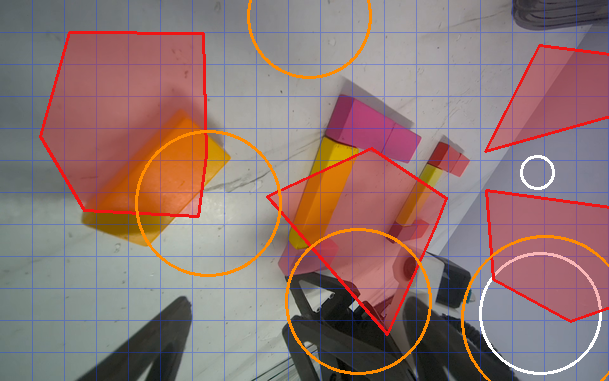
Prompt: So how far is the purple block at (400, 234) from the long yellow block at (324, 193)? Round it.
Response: ~21 cm

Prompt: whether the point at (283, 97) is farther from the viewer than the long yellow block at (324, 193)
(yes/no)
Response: no

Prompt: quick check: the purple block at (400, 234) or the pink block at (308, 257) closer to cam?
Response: the pink block

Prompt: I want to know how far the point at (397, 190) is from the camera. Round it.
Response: ~27 cm

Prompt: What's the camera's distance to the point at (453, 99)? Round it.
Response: ~25 cm

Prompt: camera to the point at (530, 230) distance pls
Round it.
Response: ~55 cm

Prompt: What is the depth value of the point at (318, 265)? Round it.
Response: ~22 cm

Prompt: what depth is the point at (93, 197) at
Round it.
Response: ~10 cm

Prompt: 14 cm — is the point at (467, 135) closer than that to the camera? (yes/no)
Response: no

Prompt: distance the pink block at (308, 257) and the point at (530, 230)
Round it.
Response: ~69 cm

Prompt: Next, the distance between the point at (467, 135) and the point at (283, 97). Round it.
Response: ~34 cm

